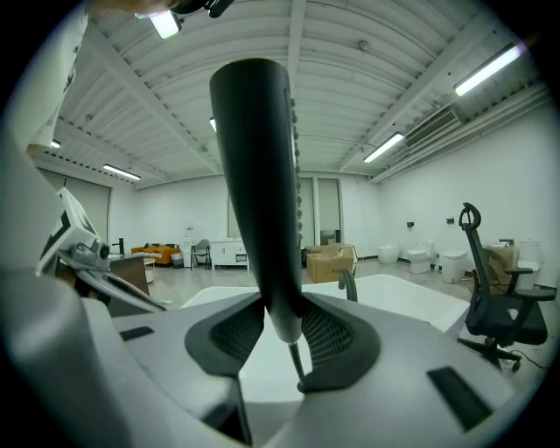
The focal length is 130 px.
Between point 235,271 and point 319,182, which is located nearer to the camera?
point 235,271

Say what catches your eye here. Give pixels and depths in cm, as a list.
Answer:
- dark wand (259,192): 5.2 cm

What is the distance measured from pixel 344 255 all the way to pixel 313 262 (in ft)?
1.929

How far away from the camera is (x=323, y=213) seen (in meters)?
3.989

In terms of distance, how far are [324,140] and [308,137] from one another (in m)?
0.388

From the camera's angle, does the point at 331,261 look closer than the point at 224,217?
Yes

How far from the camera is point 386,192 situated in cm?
352.1

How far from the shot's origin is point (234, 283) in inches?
96.49

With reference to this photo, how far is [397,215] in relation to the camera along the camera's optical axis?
3128 millimetres

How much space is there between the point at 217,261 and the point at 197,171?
2.829 m

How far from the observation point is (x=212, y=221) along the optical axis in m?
3.697

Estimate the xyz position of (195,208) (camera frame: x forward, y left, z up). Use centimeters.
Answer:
(367.6, 268.9, 56.7)

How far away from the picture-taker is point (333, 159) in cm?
346.1

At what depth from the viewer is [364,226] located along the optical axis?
3.816 metres

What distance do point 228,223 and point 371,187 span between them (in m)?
4.777

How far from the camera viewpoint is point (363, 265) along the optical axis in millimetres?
3173

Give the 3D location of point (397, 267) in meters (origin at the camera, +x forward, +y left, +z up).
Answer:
(2.580, -2.868, -1.003)

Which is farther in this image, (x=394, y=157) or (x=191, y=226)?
(x=191, y=226)
